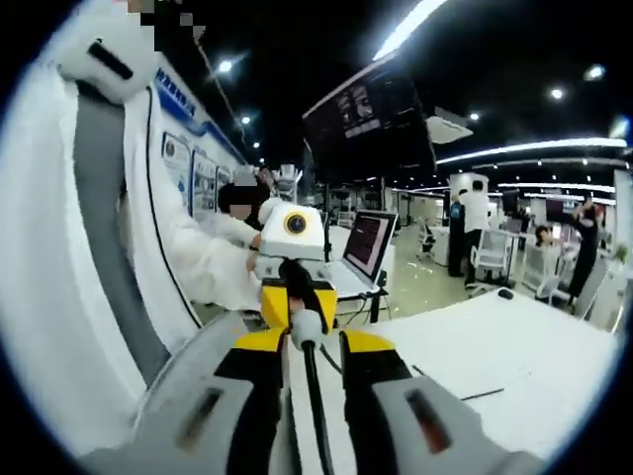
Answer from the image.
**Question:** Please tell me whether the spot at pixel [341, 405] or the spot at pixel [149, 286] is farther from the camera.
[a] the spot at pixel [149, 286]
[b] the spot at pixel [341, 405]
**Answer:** [b]

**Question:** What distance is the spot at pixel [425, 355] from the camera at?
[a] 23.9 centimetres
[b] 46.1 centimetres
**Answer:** [b]

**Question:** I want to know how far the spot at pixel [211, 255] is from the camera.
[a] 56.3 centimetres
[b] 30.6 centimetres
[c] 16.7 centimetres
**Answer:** [b]

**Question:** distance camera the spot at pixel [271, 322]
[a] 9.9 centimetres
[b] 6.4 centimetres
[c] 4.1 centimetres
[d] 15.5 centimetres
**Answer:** [d]

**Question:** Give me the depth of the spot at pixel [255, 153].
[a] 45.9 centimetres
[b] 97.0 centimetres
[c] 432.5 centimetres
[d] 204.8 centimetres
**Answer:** [c]

